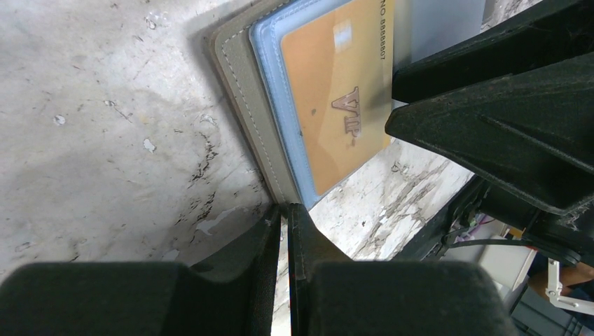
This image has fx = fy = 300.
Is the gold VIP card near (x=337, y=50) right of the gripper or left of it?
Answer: Right
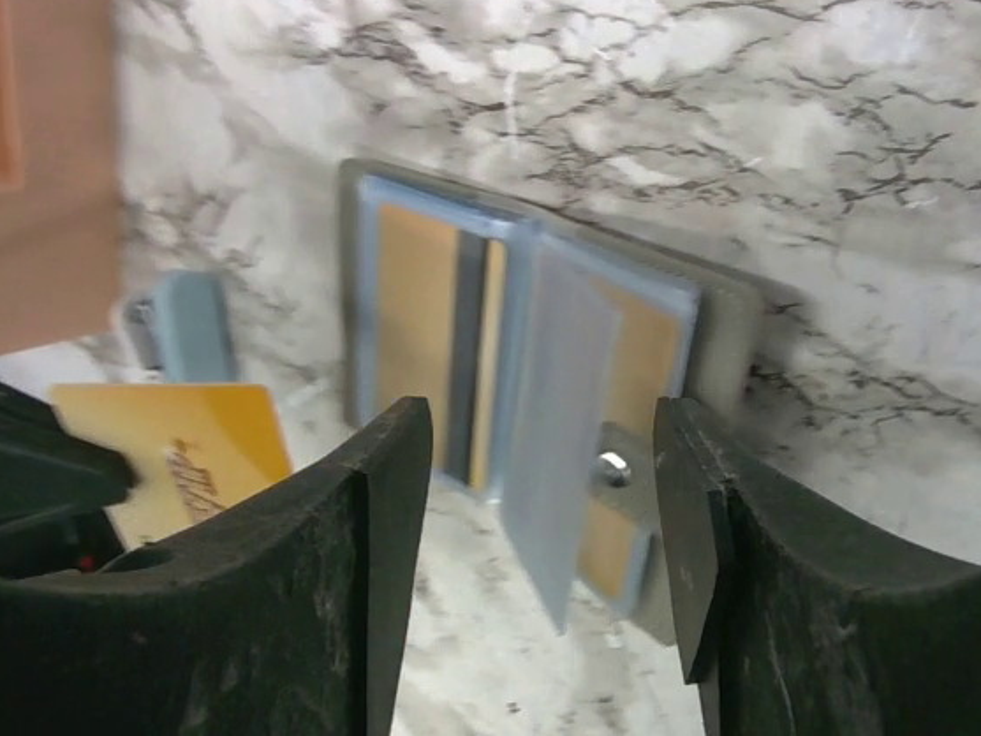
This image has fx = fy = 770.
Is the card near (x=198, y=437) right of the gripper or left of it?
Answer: Left
